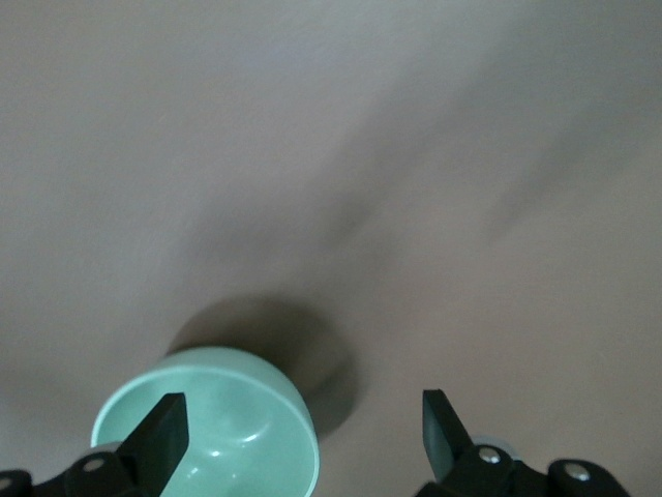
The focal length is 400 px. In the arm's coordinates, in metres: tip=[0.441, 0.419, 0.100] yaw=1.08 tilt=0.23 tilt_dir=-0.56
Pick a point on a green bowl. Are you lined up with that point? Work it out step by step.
Green bowl: at (253, 447)
Where the gripper would land: (317, 289)
Error right in the picture ≈ -0.045 m
Error up in the picture ≈ -0.107 m
Picture right, in the arm's axes = (cos(yaw), sin(yaw)) = (cos(1.08), sin(1.08)) = (0.471, 0.882)
Picture up, in the arm's axes = (-sin(yaw), cos(yaw)) = (-0.882, 0.471)
Move = error right × picture right + error up × picture up = -0.045 × (0.471, 0.882) + (-0.107) × (-0.882, 0.471) = (0.073, -0.090) m
Goal = tip + move = (0.441, 0.419) + (0.073, -0.090) = (0.514, 0.329) m
Length of the move = √(0.073² + (-0.090)²) = 0.116 m
Lined up (within 0.02 m)? 0.116 ≥ 0.02, so no
